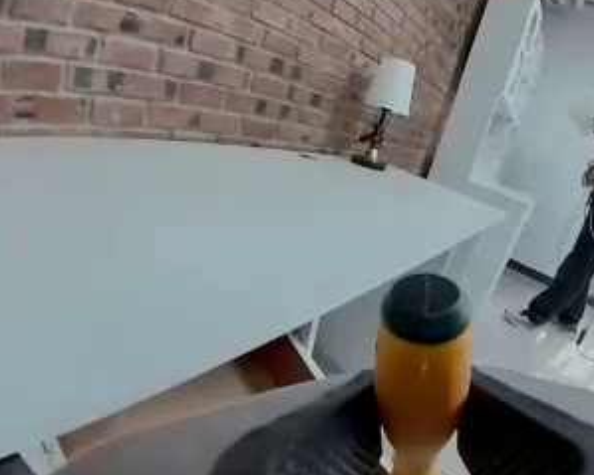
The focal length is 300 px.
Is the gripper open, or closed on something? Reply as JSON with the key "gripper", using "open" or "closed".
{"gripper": "closed"}
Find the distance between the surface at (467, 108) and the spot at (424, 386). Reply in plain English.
I'd say 1757 mm.
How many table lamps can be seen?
Just one lamp
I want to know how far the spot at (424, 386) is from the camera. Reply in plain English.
Approximately 76 mm.
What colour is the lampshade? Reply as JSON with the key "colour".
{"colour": "white"}
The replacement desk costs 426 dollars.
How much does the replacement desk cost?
The replacement desk costs 426 dollars.
